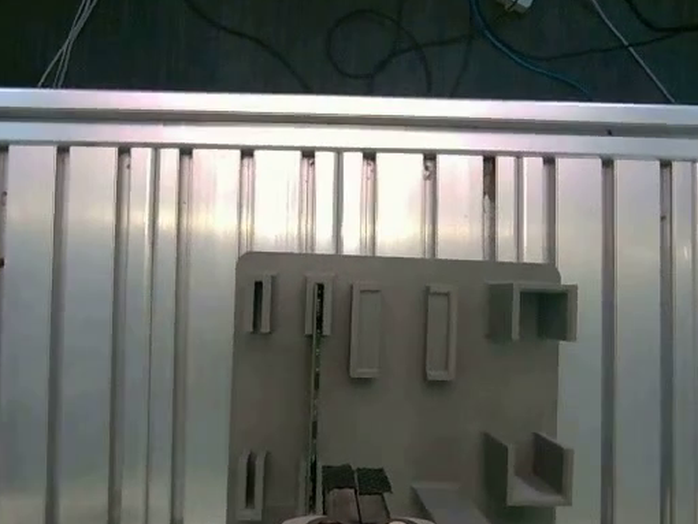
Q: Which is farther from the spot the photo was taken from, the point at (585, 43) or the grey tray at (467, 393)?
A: the point at (585, 43)
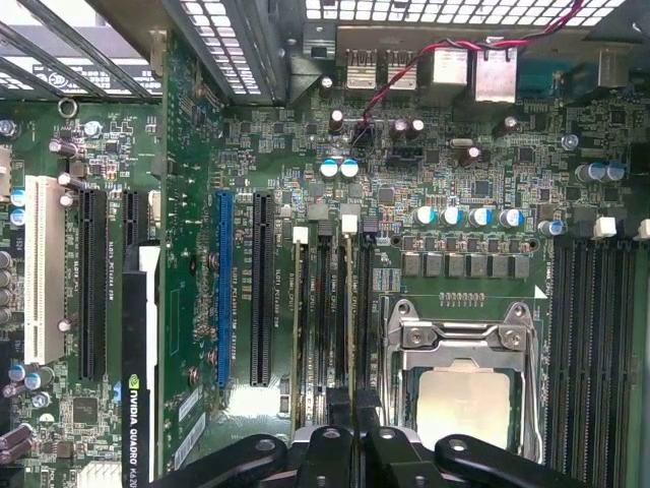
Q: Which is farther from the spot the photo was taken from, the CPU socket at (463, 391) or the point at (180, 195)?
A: the CPU socket at (463, 391)
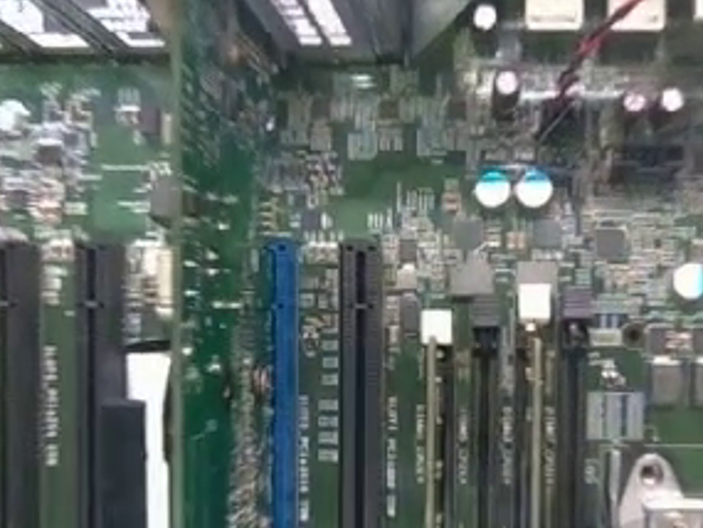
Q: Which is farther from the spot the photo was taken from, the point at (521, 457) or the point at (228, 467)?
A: the point at (521, 457)
